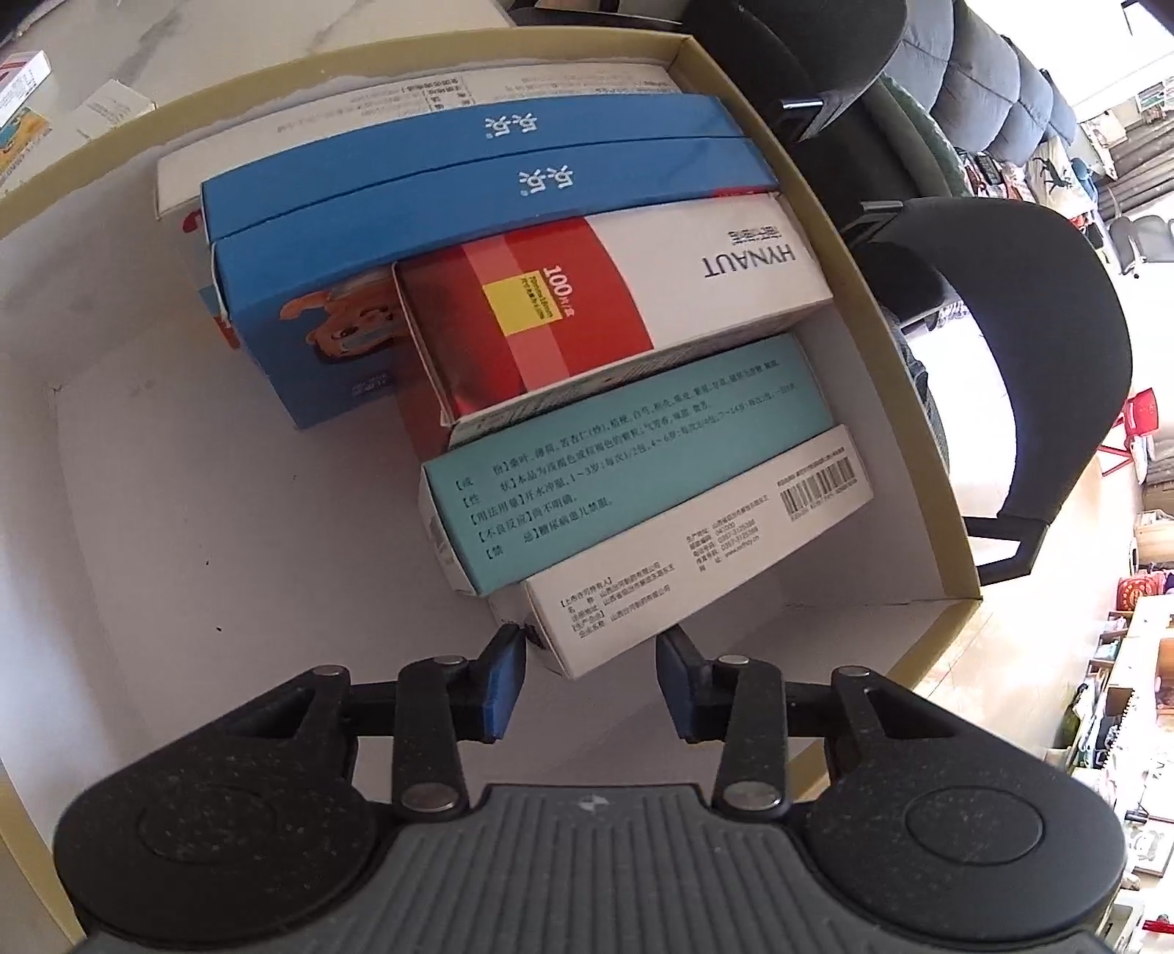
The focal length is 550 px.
depth of the white carton located at (x=629, y=588) (cm): 15.0
estimated width of the white carton located at (x=629, y=588) (cm): 3.0
sensor-to-cardboard box located at (x=523, y=323) distance (cm): 12.6
